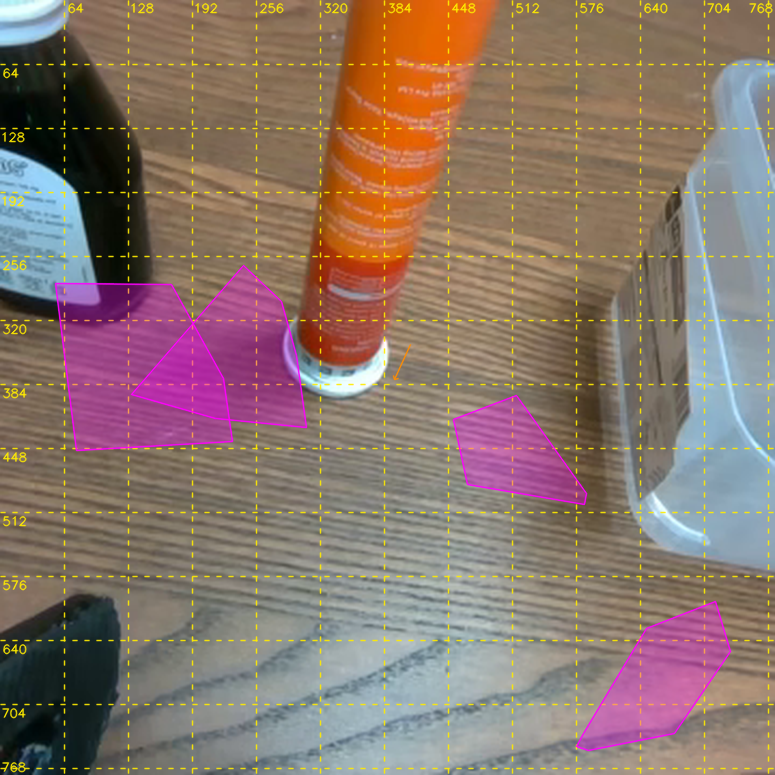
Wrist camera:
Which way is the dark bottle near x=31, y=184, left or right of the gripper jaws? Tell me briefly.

Left for the dark bottle near x=31, y=184.

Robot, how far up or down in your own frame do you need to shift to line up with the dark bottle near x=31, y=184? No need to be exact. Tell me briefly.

4cm up relative to the gripper axis.

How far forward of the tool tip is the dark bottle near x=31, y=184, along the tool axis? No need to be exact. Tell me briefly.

Something like 10cm.

